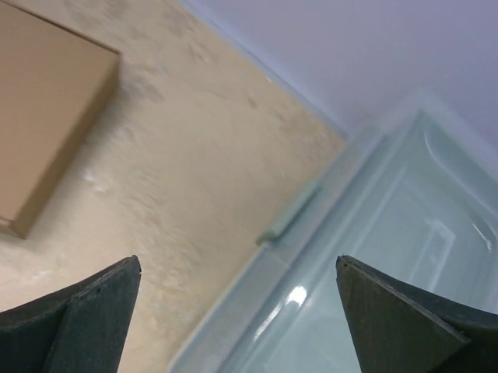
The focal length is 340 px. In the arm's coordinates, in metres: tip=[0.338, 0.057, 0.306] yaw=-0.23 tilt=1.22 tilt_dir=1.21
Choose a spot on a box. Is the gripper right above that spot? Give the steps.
Box: pixel (12, 79)
Going straight down, the gripper lands at: (161, 299)
Error right in the image: about -0.197 m
Error up in the image: about 0.235 m
Image right, in the arm's axes = (cos(yaw), sin(yaw)) = (cos(-0.23), sin(-0.23)) = (0.974, -0.228)
Image up, in the arm's axes = (-sin(yaw), cos(yaw)) = (0.228, 0.974)
Move = error right * image right + error up * image up = -0.197 * (0.974, -0.228) + 0.235 * (0.228, 0.974) = (-0.138, 0.274) m
Target = tip + move = (0.338, 0.057) + (-0.138, 0.274) = (0.200, 0.331) m
Length of the move = sqrt((-0.138)^2 + 0.274^2) = 0.307 m
Lined up (within 0.02 m)? 0.307 >= 0.02, so no
